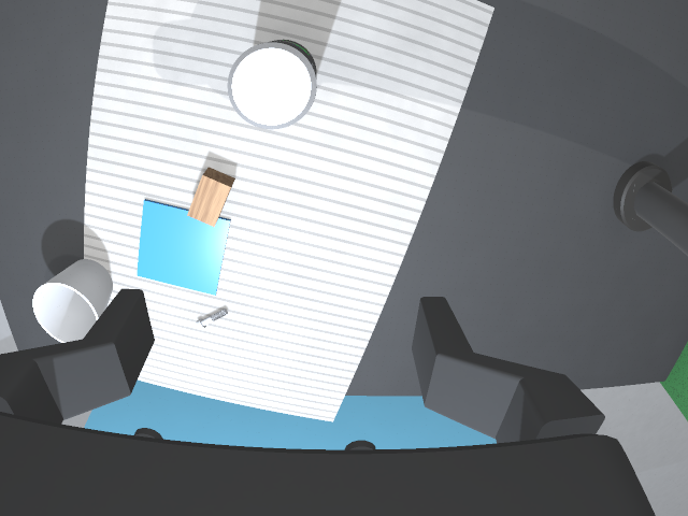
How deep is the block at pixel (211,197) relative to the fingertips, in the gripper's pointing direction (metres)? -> Close to 0.328 metres.
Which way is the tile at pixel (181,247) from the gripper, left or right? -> I'm going with left.
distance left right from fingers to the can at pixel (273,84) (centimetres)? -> Looks like 2.5 centimetres left.
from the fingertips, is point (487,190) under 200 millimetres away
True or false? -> False.
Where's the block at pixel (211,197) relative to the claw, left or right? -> Left.
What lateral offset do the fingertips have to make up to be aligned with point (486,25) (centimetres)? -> Probably 17.4 centimetres right.
